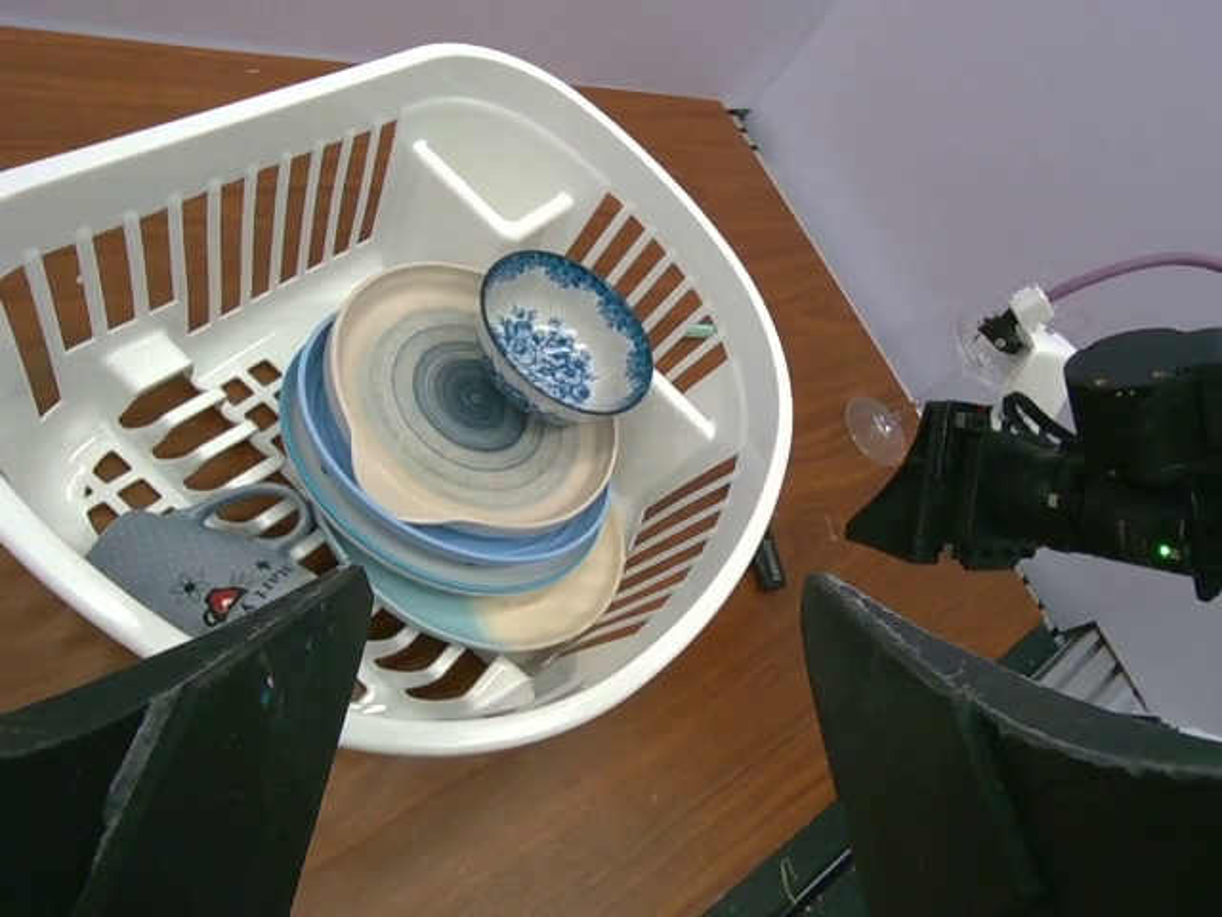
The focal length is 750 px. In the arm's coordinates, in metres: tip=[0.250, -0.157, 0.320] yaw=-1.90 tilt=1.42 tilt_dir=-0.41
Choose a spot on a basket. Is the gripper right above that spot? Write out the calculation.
Basket: at (176, 256)
Spot straight below the gripper: (404, 734)
Offset right in the image ≈ -0.135 m
Offset up in the image ≈ 0.224 m
Image right, in the arm's axes = (cos(yaw), sin(yaw)) = (cos(-1.90), sin(-1.90)) = (-0.323, -0.946)
Image up, in the arm's axes = (-sin(yaw), cos(yaw)) = (0.946, -0.323)
Move = offset right * image right + offset up * image up = -0.135 * (-0.323, -0.946) + 0.224 * (0.946, -0.323) = (0.256, 0.055) m
Target = tip + move = (0.250, -0.157) + (0.256, 0.055) = (0.506, -0.102) m
Distance to move = sqrt(0.256^2 + 0.055^2) = 0.262 m
Lined up (within 0.02 m)? 0.262 >= 0.02, so no
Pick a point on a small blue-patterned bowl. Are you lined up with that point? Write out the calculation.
Small blue-patterned bowl: at (566, 344)
Spot straight below the gripper: (404, 734)
Offset right in the image ≈ 0.087 m
Offset up in the image ≈ 0.275 m
Image right, in the arm's axes = (cos(yaw), sin(yaw)) = (cos(-1.90), sin(-1.90)) = (-0.323, -0.946)
Image up, in the arm's axes = (-sin(yaw), cos(yaw)) = (0.946, -0.323)
Move = offset right * image right + offset up * image up = 0.087 * (-0.323, -0.946) + 0.275 * (0.946, -0.323) = (0.232, -0.171) m
Target = tip + move = (0.250, -0.157) + (0.232, -0.171) = (0.482, -0.328) m
Distance to move = sqrt(0.232^2 + (-0.171)^2) = 0.288 m
Lined up (within 0.02 m)? 0.288 >= 0.02, so no
